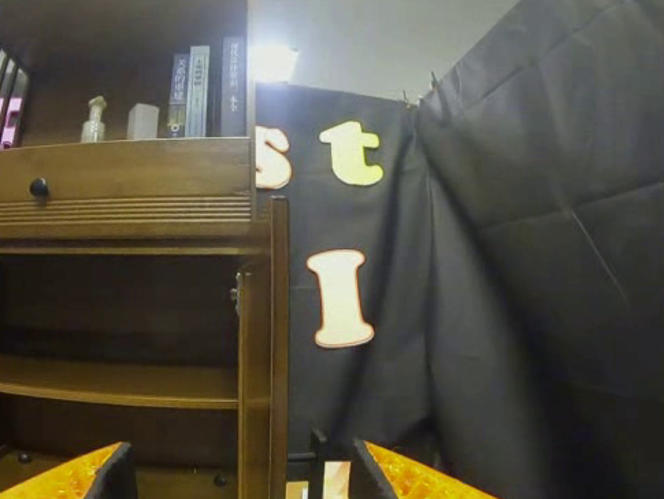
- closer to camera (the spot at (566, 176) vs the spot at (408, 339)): The spot at (566, 176).
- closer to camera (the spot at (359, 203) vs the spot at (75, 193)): The spot at (75, 193).
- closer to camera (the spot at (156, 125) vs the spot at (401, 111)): The spot at (156, 125).
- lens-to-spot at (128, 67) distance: 35.2 inches.
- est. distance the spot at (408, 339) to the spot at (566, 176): 29.8 inches.
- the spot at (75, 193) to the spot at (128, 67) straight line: 23.5 inches.
